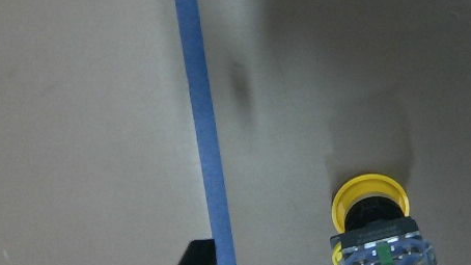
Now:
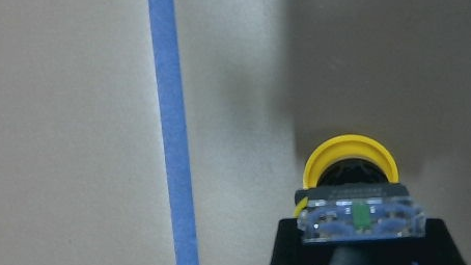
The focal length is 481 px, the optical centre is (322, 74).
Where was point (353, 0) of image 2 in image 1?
[355, 68]
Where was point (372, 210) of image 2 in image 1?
[393, 248]
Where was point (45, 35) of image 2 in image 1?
[102, 115]
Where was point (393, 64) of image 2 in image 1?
[391, 116]
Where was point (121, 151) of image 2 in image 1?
[171, 203]
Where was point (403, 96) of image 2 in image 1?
[400, 140]
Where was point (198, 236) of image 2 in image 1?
out of view
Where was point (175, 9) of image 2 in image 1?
[211, 86]
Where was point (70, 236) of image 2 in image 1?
out of view
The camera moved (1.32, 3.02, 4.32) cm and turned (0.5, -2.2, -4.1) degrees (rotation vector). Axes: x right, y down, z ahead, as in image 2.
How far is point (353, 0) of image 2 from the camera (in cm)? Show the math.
Same point in image 1: (355, 68)
Lens distortion: small
Without the rotation = (355, 68) rotated by (-0.5, 2.2, 4.1) degrees = (374, 75)
Shift in y = 75 − 0 = 75 px
Pixels from centre = 75 − 74 = 1 px
Depth = (focal length × move down − pixels from centre × move ahead) / shift = (481 × 3.02 − 1 × 4.32) / 75 = (1452.62 − 4.32) / 75 = 1448.3 / 75 = 19.3 cm
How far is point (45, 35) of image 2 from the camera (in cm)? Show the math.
Same point in image 1: (102, 115)
Lens distortion: small
Without the rotation = (102, 115) rotated by (-0.5, 2.2, 4.1) degrees = (121, 104)
Shift in x = 121 − 45 = 76 px
Pixels from centre = 121 − 322 = -201 px
Depth = (focal length × move right − pixels from centre × move ahead) / shift = (481 × 1.32 − (-201) × 4.32) / 76 = (634.92 − (-868.32)) / 76 = 1503.24 / 76 = 19.8 cm
